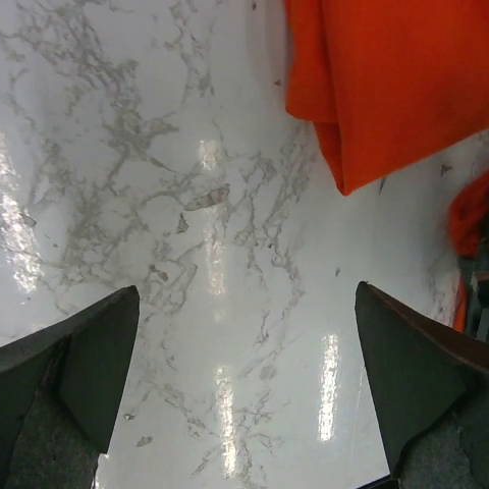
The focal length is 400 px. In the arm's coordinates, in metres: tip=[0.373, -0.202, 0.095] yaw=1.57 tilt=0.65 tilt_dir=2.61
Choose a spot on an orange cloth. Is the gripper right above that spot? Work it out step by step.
Orange cloth: pixel (394, 80)
Spot straight below the gripper: (193, 234)
Error right in the image ≈ 0.099 m
Error up in the image ≈ 0.079 m
Image right, in the arm's axes = (cos(yaw), sin(yaw)) = (cos(1.57), sin(1.57)) = (0.001, 1.000)
Image up, in the arm's axes = (-sin(yaw), cos(yaw)) = (-1.000, 0.001)
Move = error right × image right + error up × image up = 0.099 × (0.001, 1.000) + 0.079 × (-1.000, 0.001) = (-0.079, 0.099) m
Target = tip + move = (0.373, -0.202) + (-0.079, 0.099) = (0.294, -0.103) m
Length of the move = √((-0.079)² + 0.099²) = 0.127 m
Lined up (within 0.02 m)? 0.127 ≥ 0.02, so no
